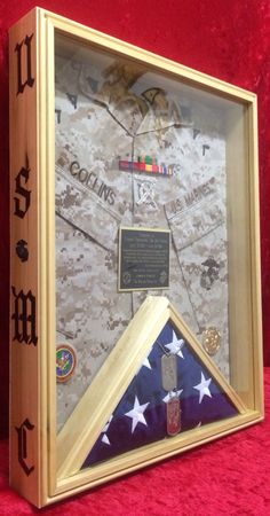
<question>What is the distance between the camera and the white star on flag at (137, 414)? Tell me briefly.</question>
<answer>Approximately 1.073 metres.</answer>
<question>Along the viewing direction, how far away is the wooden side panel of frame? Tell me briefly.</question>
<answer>Looks like 0.986 metres.</answer>
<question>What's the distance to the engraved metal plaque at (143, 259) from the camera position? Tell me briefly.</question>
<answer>1.162 metres, roughly.</answer>
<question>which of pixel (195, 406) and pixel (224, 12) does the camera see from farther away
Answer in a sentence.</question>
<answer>Pixel (224, 12) is further away.</answer>
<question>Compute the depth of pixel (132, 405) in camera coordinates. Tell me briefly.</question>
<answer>Roughly 1.068 metres from the viewpoint.</answer>
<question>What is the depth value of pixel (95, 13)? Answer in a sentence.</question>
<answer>The depth is 1.237 metres.</answer>
